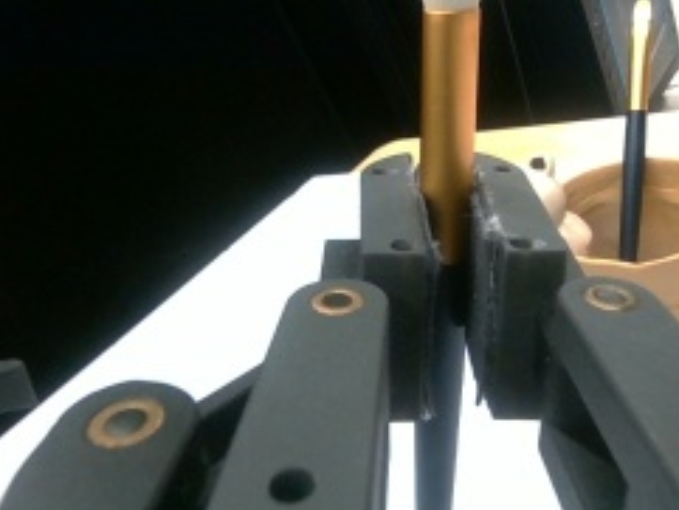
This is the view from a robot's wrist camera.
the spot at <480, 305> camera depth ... 0.09 m
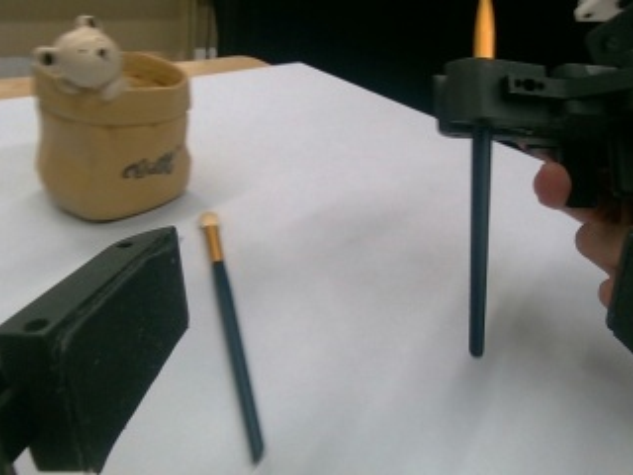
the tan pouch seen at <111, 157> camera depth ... 0.24 m
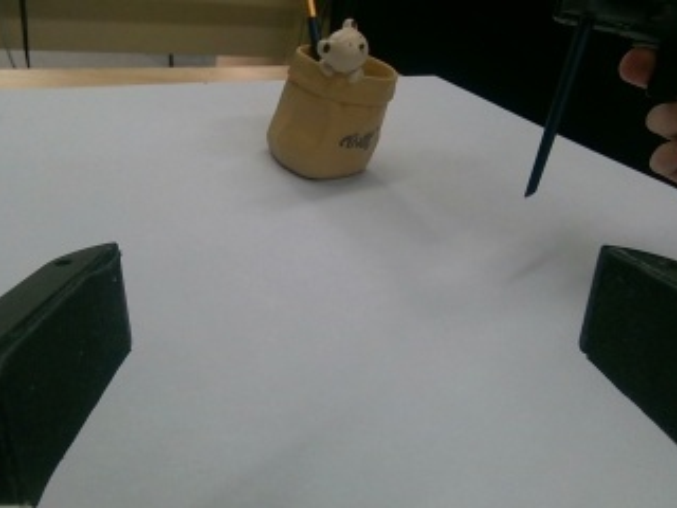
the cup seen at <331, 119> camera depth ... 0.31 m
